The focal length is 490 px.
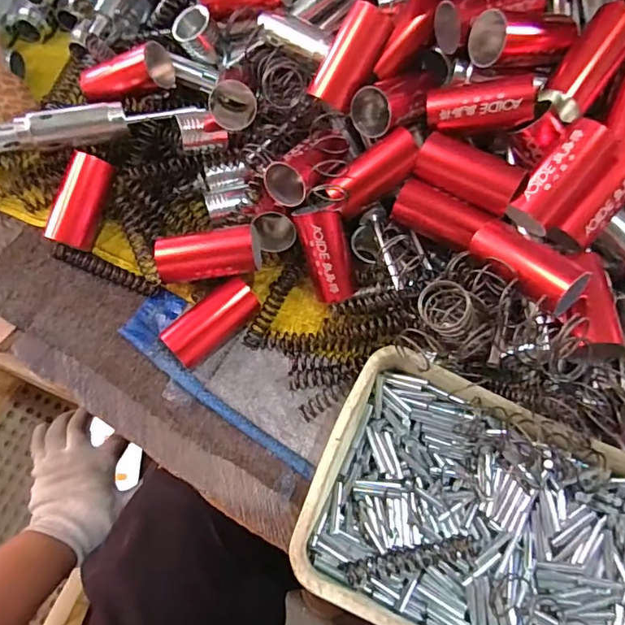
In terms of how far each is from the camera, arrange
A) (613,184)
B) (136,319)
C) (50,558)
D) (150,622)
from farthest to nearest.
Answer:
(50,558) > (150,622) > (136,319) > (613,184)

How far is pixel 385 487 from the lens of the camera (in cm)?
28.7

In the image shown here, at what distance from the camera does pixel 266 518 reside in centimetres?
29.3

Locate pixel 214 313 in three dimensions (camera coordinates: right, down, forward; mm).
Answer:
(-61, 1, 305)

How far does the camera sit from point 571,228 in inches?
11.31

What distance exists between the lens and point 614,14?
0.939 ft

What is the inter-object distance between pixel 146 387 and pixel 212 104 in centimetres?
21.4

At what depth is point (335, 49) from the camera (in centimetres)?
30.4

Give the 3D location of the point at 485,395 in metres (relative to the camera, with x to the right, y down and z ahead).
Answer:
(0.101, 0.049, 0.290)

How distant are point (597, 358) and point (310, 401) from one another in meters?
0.169

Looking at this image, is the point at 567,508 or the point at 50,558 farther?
the point at 50,558

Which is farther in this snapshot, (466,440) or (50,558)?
(50,558)

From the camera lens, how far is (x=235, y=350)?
32.9 cm

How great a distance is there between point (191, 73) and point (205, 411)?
246mm

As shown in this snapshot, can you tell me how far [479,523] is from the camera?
29.2 cm

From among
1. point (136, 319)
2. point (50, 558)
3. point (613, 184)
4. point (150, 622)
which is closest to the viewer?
point (613, 184)

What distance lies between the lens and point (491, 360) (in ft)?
0.983

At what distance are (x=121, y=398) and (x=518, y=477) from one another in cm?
24.9

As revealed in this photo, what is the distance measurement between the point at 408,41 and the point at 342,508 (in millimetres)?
301

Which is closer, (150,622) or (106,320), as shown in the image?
(106,320)

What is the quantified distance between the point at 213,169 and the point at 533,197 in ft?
0.693

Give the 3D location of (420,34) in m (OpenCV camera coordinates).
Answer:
(0.072, -0.185, 0.327)

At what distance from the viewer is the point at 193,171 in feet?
1.145
